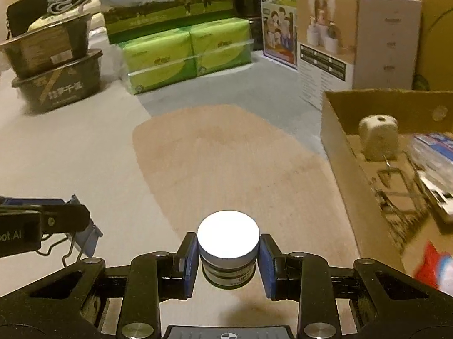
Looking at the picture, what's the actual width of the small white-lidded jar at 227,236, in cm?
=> 2.4cm
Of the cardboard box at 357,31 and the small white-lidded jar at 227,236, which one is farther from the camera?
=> the cardboard box
